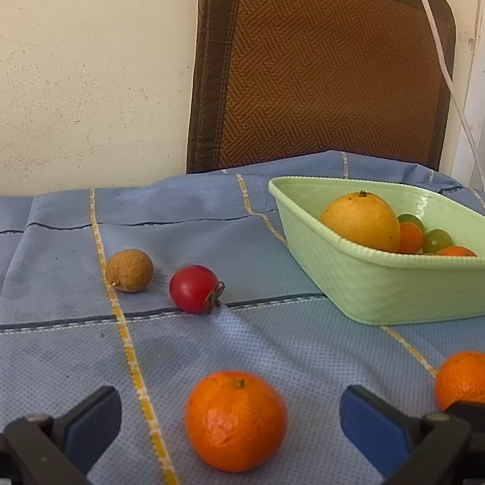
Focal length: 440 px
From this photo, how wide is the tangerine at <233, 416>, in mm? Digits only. 37
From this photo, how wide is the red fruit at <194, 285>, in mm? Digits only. 29
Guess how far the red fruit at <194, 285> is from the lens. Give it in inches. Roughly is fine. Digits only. 10
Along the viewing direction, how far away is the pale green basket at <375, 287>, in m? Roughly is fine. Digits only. 0.24
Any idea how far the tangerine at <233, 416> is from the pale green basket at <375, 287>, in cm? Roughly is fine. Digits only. 13
